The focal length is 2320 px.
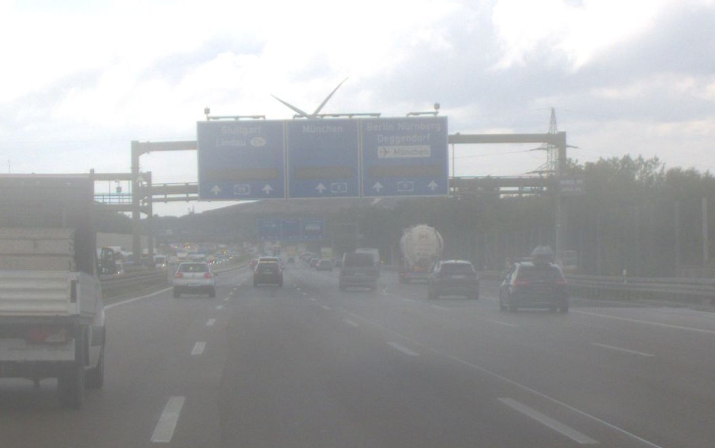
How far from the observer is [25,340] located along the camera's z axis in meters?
20.0

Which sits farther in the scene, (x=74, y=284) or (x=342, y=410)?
(x=342, y=410)

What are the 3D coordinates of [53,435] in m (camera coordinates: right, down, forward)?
(-2.53, 1.74, 19.20)

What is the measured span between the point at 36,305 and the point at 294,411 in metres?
3.46

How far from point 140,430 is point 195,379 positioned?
7619 mm

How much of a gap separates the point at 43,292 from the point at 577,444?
4.73 meters

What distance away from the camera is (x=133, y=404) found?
2318 centimetres

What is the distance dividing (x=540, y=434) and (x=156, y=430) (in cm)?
326

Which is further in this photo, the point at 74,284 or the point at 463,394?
the point at 463,394

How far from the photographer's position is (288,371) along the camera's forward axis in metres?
29.6

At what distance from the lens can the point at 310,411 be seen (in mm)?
22277

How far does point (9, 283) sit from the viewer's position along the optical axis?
19776mm

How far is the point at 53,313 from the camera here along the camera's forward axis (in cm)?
1975

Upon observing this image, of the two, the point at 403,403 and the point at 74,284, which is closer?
the point at 74,284

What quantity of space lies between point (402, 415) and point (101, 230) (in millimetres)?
3460

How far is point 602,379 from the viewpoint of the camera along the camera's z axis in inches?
1106

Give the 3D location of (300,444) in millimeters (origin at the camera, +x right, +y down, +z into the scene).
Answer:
(-453, 1739, 18477)

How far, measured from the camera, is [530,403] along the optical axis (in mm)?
23816

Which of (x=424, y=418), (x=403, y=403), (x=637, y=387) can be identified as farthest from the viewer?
(x=637, y=387)

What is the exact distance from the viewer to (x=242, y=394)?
24662 millimetres

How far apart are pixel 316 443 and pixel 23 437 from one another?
2.83 meters

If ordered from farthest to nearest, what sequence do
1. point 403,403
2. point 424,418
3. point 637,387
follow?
point 637,387
point 403,403
point 424,418

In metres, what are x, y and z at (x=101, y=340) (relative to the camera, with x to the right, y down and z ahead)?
(-2.51, 1.13, 22.64)
